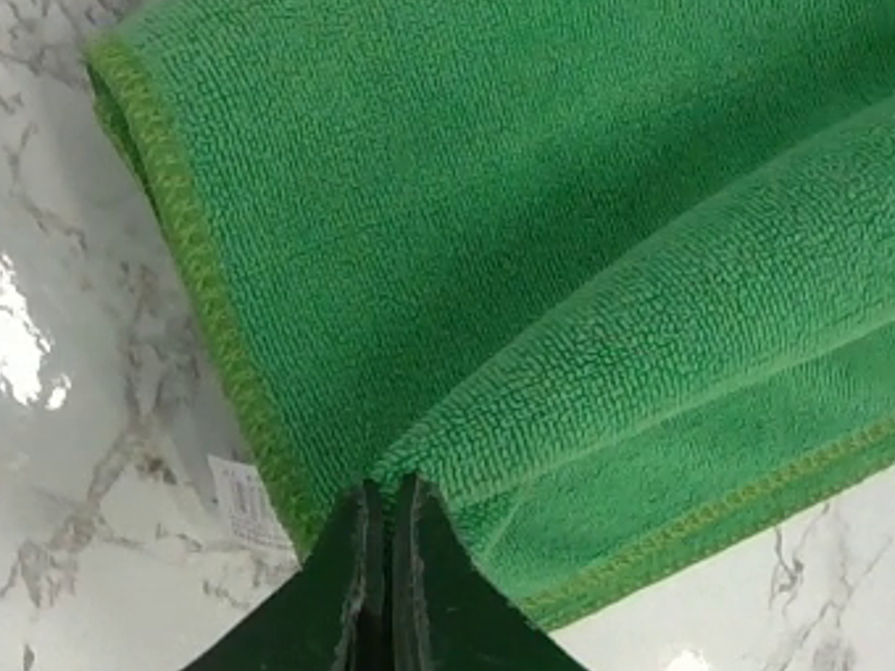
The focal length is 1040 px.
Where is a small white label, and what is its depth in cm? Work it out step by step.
Location: (243, 501)
Edge pixels: (223, 458), (267, 551)
Apparent span = sqrt((267 - 223)^2 + (551 - 458)^2) = 103 px
Actual span: about 2.2 cm
Distance = focal length * actual span / apparent span = 1040 * 2.2 / 103 = 22.2 cm
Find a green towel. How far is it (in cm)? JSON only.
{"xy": [677, 159], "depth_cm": 19.2}
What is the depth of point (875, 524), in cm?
25.4
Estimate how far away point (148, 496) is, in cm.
20.8
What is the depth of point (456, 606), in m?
0.097
